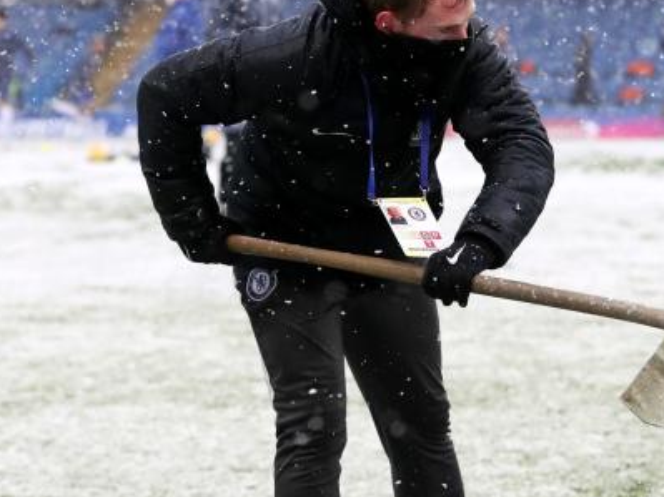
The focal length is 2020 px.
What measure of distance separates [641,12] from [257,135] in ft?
100

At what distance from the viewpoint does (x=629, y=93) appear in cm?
3121

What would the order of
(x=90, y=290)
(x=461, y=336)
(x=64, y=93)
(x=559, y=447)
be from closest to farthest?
1. (x=559, y=447)
2. (x=461, y=336)
3. (x=90, y=290)
4. (x=64, y=93)

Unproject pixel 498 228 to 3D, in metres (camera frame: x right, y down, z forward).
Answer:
(0.27, -0.03, 3.32)

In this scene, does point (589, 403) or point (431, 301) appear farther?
point (589, 403)

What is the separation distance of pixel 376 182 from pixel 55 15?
3156 cm

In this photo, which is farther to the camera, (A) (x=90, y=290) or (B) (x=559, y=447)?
(A) (x=90, y=290)

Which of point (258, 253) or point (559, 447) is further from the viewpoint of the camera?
point (559, 447)

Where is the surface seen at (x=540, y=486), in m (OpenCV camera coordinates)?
(0.53, 0.60, 5.11)

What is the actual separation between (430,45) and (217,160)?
13490mm

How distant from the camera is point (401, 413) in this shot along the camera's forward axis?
3559mm

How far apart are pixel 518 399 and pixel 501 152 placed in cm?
307

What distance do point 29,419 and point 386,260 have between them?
297 centimetres

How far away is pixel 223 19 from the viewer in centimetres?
1074

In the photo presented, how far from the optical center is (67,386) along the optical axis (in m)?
6.79

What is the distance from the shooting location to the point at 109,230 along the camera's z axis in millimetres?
12567

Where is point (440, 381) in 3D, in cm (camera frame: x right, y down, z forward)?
(19, 24, 360)

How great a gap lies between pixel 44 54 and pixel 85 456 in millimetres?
28642

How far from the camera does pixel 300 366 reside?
11.3 feet

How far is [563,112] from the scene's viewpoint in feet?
101

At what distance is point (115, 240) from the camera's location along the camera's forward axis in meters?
11.9

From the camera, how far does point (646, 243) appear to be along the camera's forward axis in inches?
446

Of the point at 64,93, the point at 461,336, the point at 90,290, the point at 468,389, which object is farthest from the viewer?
the point at 64,93
